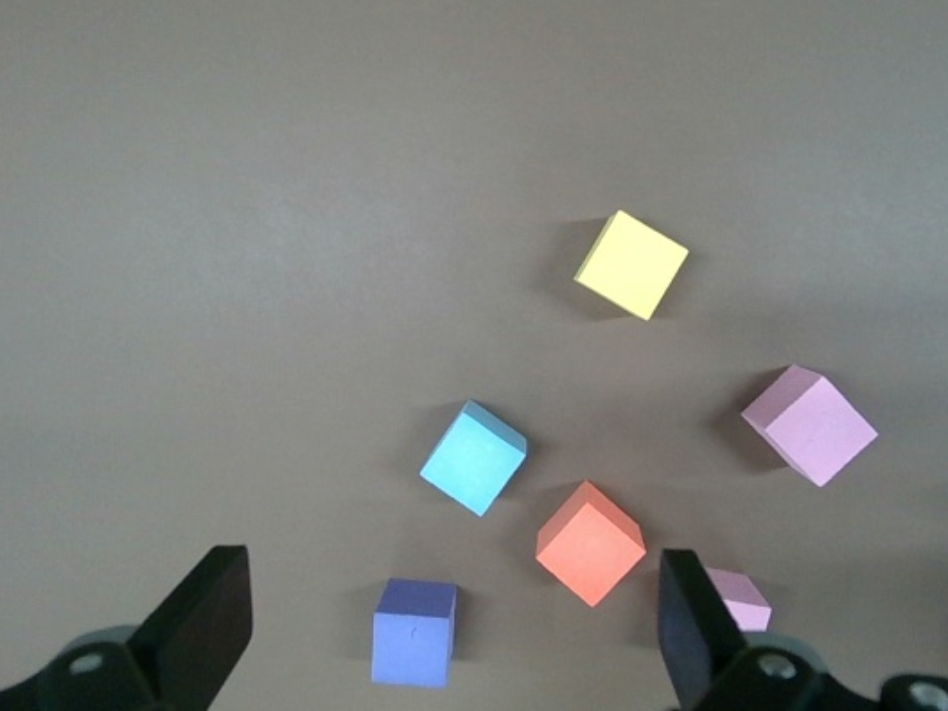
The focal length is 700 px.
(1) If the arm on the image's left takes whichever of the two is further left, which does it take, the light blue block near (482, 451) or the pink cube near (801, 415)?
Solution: the light blue block
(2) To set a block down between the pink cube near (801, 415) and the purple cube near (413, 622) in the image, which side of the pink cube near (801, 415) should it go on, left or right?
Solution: left
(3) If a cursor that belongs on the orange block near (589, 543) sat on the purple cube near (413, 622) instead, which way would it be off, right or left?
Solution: left
